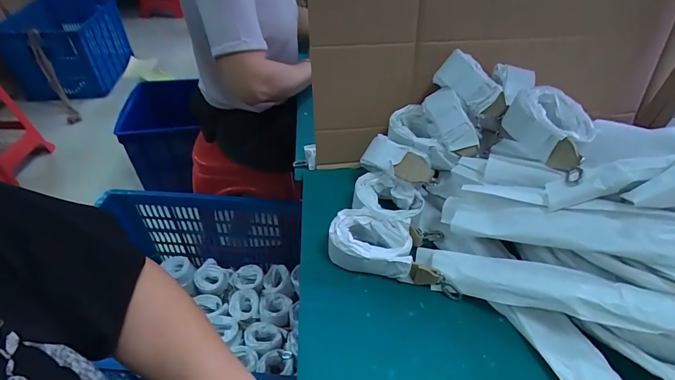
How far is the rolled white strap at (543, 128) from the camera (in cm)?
45.5
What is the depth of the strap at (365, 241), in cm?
47.2
